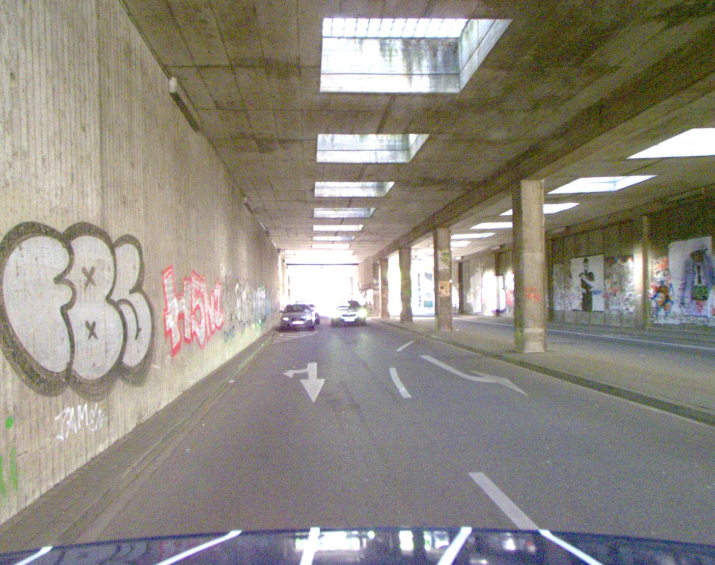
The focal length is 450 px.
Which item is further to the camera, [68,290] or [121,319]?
[121,319]

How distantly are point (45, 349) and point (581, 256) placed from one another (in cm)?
2416

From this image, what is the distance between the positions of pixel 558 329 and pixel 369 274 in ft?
62.1

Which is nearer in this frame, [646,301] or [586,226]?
[646,301]

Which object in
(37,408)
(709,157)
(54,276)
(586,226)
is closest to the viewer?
(37,408)

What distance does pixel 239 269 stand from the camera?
43.3ft

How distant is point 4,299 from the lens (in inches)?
114

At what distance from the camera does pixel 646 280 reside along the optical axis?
18.9m

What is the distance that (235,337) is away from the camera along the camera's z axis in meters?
12.0

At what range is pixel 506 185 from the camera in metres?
11.8

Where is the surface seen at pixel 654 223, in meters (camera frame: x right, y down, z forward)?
(11.36, -2.21, 18.78)

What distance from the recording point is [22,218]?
10.2 feet

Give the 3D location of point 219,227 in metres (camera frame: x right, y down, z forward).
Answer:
(-3.35, -1.30, 10.39)

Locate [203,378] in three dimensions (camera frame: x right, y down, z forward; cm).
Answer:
(-305, 187, 836)

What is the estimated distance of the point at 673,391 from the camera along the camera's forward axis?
726 centimetres

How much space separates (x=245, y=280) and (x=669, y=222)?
51.7 feet

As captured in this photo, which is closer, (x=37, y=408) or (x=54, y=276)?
(x=37, y=408)

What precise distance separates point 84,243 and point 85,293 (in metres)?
0.46

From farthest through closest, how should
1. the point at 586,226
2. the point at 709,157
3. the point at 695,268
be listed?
the point at 586,226
the point at 695,268
the point at 709,157

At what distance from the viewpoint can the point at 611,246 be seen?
21.3 meters

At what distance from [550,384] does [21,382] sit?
26.3 ft

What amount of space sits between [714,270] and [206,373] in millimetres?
16653

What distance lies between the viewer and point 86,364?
393 centimetres
